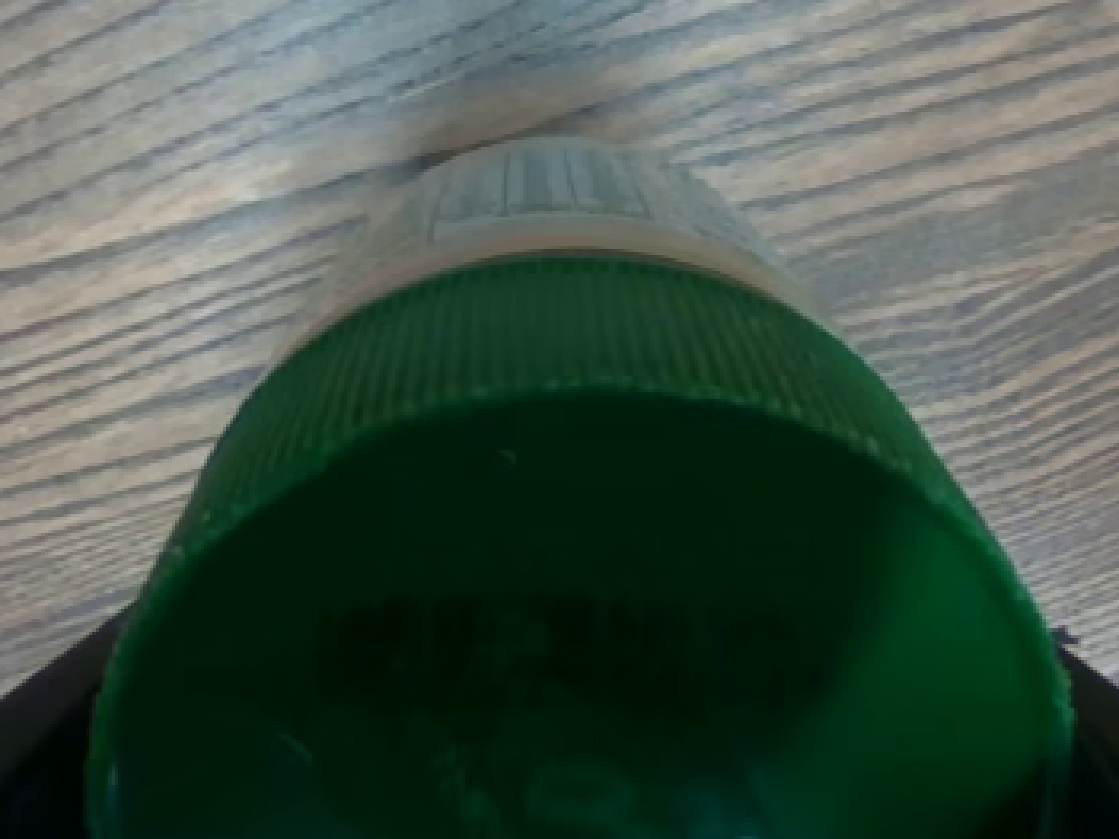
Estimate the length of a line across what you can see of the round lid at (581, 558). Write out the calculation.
True span ~ 5.3 cm
Edge pixels: (164, 558), (1002, 558)
Apparent span = 1002 - 164 = 838 px
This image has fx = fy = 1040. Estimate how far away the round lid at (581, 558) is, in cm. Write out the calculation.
Distance from the camera = focal length * true span / apparent span = 1040 * 5.3 / 838 = 6.6 cm
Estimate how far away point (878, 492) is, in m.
0.064
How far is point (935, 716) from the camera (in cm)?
6.8
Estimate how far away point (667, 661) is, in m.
0.065
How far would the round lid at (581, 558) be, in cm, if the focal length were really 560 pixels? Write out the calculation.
Distance from the camera = focal length * true span / apparent span = 560 * 5.3 / 838 = 3.5 cm
